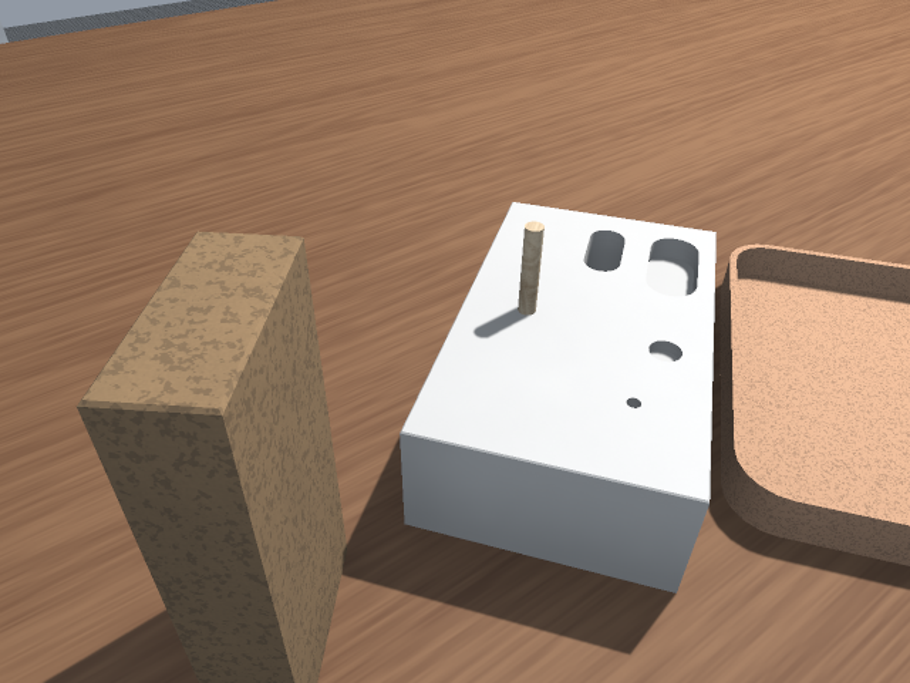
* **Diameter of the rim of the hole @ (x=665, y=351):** 11 mm
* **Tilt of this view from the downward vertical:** 51 degrees
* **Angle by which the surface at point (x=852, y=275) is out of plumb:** 0 degrees
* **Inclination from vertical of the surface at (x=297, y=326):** 0 degrees
